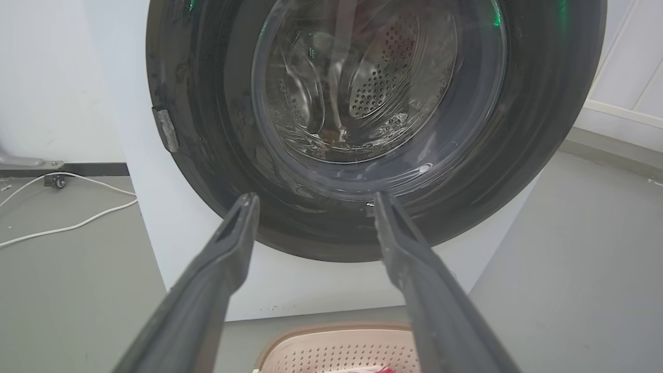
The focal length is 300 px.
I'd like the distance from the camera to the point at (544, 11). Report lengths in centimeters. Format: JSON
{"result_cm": 30.5}
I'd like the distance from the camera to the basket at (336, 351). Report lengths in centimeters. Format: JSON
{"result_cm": 48.1}
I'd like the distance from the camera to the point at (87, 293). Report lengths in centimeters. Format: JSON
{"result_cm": 61.5}
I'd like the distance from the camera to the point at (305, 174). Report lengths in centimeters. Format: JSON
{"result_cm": 42.0}
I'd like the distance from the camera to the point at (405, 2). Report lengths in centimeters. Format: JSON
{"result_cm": 33.2}
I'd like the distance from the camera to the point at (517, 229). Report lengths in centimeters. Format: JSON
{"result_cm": 93.6}
